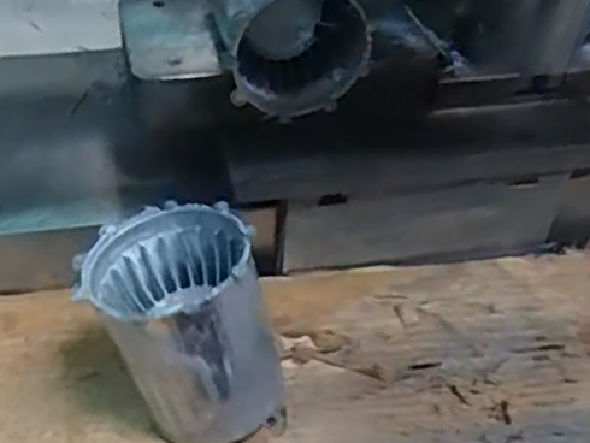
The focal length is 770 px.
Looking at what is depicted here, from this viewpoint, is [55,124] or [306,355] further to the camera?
[55,124]

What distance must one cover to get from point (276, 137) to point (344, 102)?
5.3 cm

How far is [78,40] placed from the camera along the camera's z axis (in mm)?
972

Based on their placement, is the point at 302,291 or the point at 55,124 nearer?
the point at 302,291

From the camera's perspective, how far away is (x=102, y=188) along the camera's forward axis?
55.8cm

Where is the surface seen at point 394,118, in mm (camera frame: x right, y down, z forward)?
(69, -72, 551)

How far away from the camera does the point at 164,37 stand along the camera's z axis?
542 mm

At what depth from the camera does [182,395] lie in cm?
41.6

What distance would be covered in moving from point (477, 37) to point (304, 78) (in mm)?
134

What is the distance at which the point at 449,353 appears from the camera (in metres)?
0.528

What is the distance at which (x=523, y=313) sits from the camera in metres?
0.560

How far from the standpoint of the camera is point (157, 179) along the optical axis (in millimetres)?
571

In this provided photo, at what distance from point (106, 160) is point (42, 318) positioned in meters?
0.128

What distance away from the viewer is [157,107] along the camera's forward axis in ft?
1.732

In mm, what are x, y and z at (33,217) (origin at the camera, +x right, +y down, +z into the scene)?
(-185, -3, 536)

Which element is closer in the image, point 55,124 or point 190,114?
point 190,114

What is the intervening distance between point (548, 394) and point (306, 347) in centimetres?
15.6

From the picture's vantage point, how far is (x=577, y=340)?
0.539 metres

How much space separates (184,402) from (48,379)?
11.9cm

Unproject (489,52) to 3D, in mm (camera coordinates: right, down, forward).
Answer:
(140, -122, 574)

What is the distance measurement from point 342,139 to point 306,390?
0.174 m

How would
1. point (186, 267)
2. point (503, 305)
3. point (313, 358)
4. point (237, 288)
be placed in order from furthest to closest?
point (503, 305) → point (313, 358) → point (186, 267) → point (237, 288)

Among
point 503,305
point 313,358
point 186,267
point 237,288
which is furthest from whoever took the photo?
point 503,305
